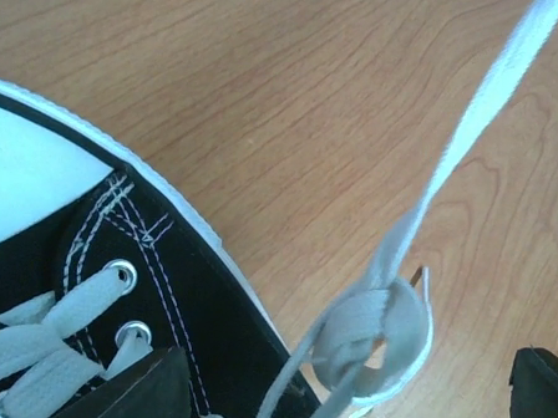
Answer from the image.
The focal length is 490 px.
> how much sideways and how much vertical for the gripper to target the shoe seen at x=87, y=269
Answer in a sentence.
Relative to where the gripper currently aims, the shoe seen at x=87, y=269 lies 6.5 cm left and 0.6 cm up.
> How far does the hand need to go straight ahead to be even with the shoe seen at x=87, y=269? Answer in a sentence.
The along-axis distance from the fingertips to the shoe seen at x=87, y=269 works out to 2.9 cm.
